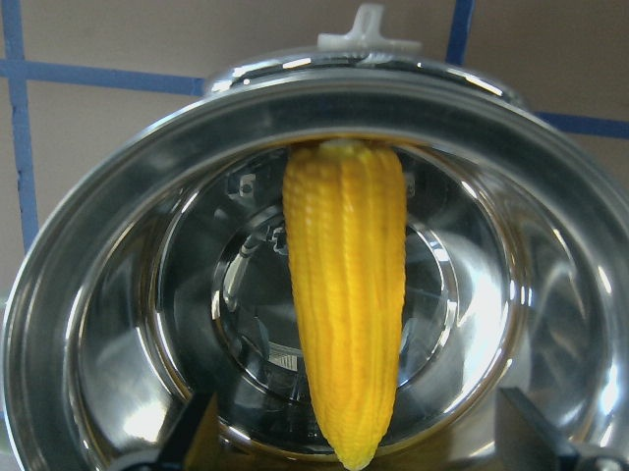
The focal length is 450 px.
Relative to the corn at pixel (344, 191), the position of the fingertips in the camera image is lower.
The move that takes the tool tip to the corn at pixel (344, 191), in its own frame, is 0.00 metres left, 0.07 metres up and 0.02 metres forward.
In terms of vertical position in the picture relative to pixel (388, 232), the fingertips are further down.
